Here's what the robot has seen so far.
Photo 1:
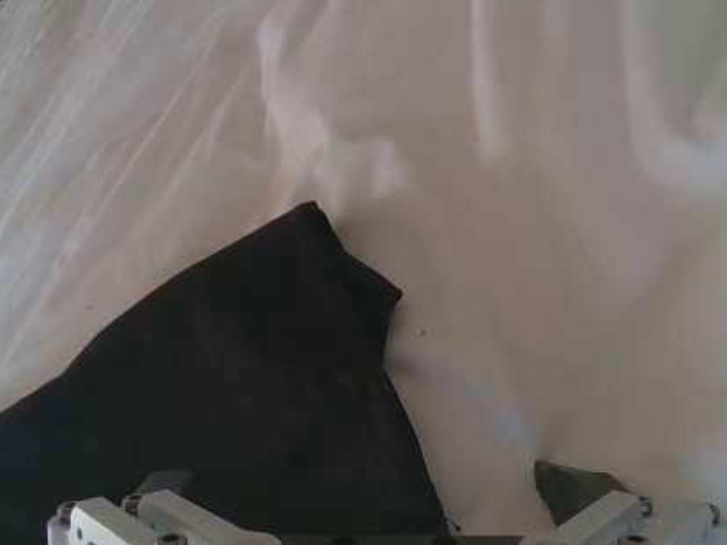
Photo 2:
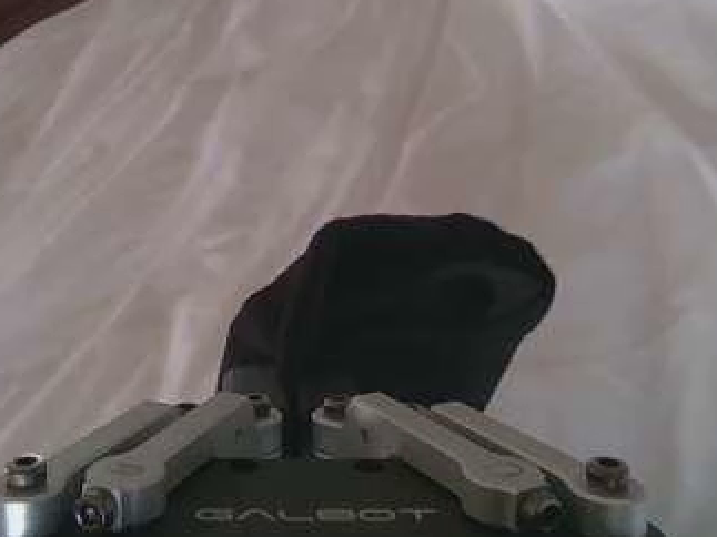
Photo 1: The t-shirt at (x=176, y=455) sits 27 centimeters from the camera.
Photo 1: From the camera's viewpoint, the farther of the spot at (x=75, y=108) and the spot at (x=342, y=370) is the spot at (x=75, y=108).
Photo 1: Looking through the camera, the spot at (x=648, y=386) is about 19 centimeters away.
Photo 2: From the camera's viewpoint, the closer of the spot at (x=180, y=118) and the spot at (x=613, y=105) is the spot at (x=613, y=105).
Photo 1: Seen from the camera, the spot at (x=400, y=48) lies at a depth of 35 centimeters.
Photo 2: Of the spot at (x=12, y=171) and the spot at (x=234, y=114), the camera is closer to the spot at (x=234, y=114).
